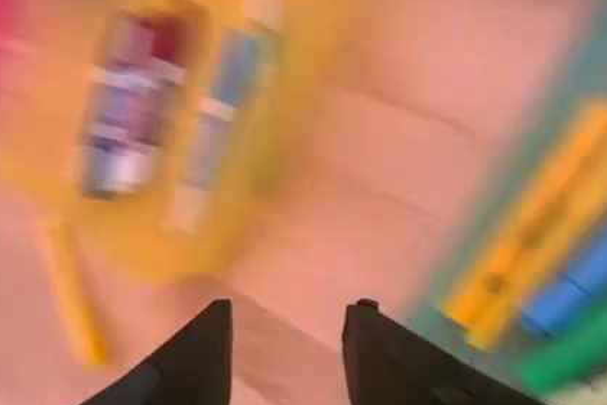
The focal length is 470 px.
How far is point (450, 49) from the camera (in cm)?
25.6
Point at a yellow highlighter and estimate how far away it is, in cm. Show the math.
Position in the image: (560, 174)
Opposite edges: (518, 201), (548, 221)
Apparent span = sqrt((548 - 518)**2 + (221 - 201)**2) = 36 px
Actual span ~ 1.6 cm
Depth = focal length * actual span / apparent span = 470 * 1.6 / 36 = 20.9 cm
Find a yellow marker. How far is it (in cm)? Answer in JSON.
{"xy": [68, 285], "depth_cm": 36.8}
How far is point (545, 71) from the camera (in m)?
0.232
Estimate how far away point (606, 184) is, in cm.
20.6
